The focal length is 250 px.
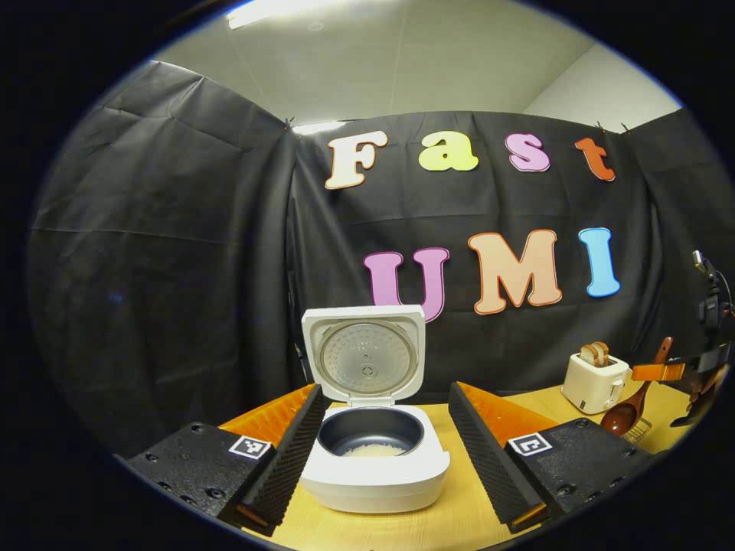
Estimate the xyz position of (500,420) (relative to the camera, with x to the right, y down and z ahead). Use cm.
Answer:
(6.1, 7.7, 8.3)

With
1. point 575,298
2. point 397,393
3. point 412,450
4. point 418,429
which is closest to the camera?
point 412,450

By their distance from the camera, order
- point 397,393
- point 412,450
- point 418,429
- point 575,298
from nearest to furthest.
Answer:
point 412,450, point 418,429, point 397,393, point 575,298

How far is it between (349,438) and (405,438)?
0.12m

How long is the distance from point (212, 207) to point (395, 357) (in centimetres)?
63.2

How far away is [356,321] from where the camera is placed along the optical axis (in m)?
0.42

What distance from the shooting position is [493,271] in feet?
2.27

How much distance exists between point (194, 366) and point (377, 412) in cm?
45.3

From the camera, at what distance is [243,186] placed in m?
0.68

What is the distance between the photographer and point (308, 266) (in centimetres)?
85.5

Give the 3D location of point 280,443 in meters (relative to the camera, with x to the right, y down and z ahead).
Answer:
(-0.037, 0.078, 0.073)

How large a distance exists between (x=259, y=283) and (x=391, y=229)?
0.49 m

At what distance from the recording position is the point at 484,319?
706 mm

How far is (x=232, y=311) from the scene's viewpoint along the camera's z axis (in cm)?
61.7

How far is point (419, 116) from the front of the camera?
0.81 m

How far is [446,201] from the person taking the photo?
29.83 inches

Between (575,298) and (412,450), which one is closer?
(412,450)

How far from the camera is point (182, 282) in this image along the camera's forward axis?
0.46 metres

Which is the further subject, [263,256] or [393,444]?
[263,256]

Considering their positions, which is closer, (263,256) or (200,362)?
(200,362)

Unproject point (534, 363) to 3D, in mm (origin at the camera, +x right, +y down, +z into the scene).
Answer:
(574, 348, 657)

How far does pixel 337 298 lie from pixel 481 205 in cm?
62.8

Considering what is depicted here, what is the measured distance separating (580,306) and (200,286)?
3.875ft
